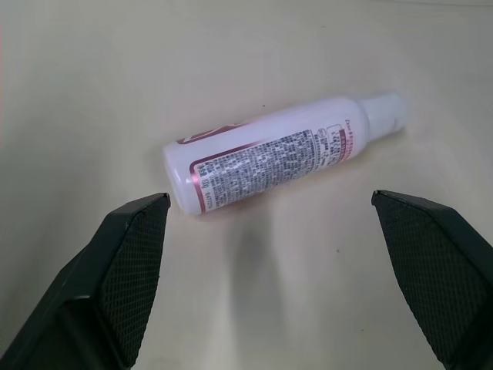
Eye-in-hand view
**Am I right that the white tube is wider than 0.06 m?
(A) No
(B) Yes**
A

